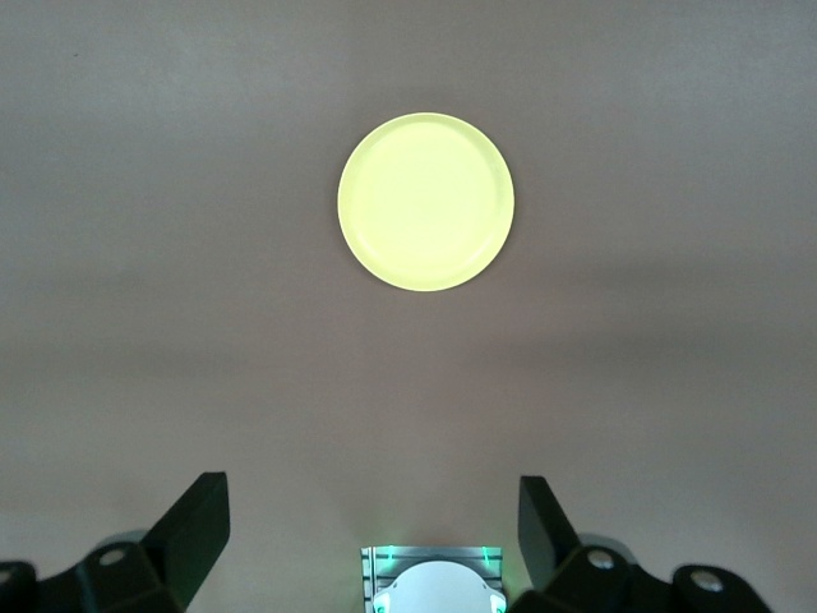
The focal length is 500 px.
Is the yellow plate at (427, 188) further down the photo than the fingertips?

No.

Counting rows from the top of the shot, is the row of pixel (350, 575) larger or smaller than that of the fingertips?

Larger.

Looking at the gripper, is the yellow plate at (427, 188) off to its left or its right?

Right.

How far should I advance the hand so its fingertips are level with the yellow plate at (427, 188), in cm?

Roughly 37.8 cm.

